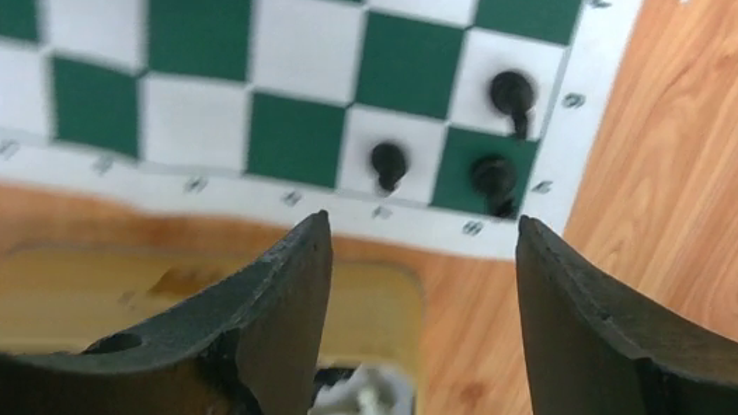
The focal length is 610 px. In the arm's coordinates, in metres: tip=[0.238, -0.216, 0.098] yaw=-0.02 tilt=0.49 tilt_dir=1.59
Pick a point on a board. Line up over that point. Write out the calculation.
Board: pixel (163, 3)
Spot straight below the gripper: (428, 112)
Error right in the image ≈ -0.093 m
Error up in the image ≈ 0.039 m
Image right, in the arm's axes = (cos(yaw), sin(yaw)) = (cos(-0.02), sin(-0.02)) = (1.000, -0.020)
Image up, in the arm's axes = (-sin(yaw), cos(yaw)) = (0.020, 1.000)
Move = error right × image right + error up × image up = -0.093 × (1.000, -0.020) + 0.039 × (0.020, 1.000) = (-0.092, 0.041) m
Target = tip + move = (0.238, -0.216) + (-0.092, 0.041) = (0.146, -0.175) m
Distance to move = √((-0.092)² + 0.041²) = 0.101 m
Lined up before the move (within 0.02 m)? 0.101 ≥ 0.02, so no
